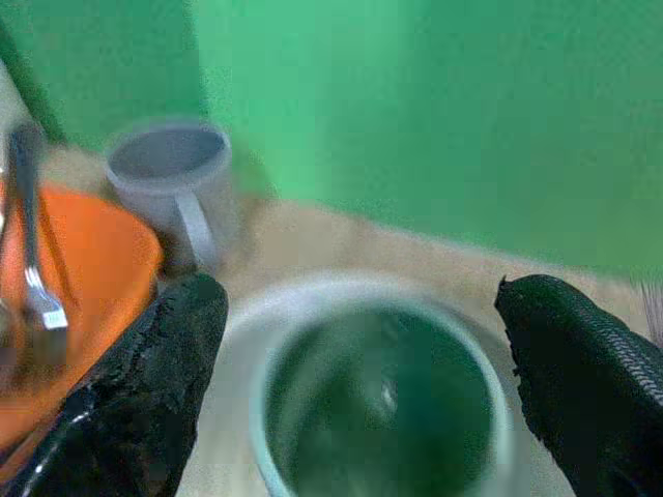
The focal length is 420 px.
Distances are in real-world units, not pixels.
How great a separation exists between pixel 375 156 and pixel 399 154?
0.73 inches

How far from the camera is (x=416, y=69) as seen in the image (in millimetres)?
267

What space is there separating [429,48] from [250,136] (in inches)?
6.19

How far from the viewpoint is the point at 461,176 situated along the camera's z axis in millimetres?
302

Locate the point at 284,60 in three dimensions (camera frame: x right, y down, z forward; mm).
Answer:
(-34, -130, 296)

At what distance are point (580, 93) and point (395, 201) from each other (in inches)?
5.58

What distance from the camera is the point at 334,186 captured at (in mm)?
348

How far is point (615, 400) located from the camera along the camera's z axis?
0.063 metres

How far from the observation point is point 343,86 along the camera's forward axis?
293mm

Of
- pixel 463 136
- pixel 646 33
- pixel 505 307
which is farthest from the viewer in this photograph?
pixel 463 136

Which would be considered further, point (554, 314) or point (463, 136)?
point (463, 136)

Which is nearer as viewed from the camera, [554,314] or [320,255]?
[554,314]

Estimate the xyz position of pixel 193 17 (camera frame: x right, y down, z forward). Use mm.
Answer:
(-100, -163, 299)

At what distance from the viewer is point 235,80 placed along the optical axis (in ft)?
1.045

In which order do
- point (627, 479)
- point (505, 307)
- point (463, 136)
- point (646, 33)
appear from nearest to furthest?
1. point (627, 479)
2. point (505, 307)
3. point (646, 33)
4. point (463, 136)

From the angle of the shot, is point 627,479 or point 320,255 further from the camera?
point 320,255

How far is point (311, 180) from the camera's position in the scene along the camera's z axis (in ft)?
1.154

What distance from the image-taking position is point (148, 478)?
0.212 ft

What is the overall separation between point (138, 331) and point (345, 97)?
0.858 feet

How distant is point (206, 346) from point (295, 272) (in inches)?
9.06

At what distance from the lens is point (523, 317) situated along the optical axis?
0.089 metres

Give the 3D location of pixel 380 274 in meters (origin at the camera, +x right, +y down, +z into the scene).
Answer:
(0.037, 0.023, 0.321)

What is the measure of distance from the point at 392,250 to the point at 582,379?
0.270 meters
